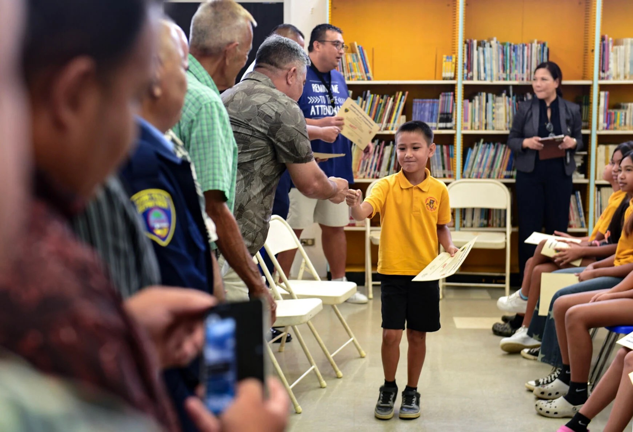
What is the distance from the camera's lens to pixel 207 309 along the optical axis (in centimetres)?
58

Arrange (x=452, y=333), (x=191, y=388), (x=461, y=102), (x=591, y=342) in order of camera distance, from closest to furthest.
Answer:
(x=191, y=388) < (x=591, y=342) < (x=452, y=333) < (x=461, y=102)

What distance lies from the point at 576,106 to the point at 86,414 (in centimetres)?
545

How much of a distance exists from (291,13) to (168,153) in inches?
193

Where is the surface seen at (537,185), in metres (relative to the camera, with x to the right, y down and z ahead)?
(1.79, -0.25, 5.27)

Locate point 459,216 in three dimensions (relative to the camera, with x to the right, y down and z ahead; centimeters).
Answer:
(123, 0, 562)

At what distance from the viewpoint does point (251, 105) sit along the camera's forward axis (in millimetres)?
2373

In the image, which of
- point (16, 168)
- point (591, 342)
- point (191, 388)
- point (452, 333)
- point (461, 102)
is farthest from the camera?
point (461, 102)

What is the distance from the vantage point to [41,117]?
0.41 meters

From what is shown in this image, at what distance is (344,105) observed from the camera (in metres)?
3.89

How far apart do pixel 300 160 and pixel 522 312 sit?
231 centimetres

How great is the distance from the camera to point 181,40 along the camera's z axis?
132 centimetres

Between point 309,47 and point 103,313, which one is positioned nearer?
point 103,313

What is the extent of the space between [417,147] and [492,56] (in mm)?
2947

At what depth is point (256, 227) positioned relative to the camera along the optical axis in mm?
2369

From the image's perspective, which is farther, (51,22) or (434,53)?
(434,53)

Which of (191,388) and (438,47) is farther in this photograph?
(438,47)

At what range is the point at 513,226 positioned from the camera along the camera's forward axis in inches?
233

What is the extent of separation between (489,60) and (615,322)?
133 inches

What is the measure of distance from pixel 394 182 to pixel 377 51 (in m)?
3.15

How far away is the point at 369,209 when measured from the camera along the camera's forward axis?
2.97 metres

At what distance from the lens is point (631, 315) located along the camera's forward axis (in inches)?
107

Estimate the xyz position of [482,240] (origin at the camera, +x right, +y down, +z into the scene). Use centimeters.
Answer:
(132, 19, 516)
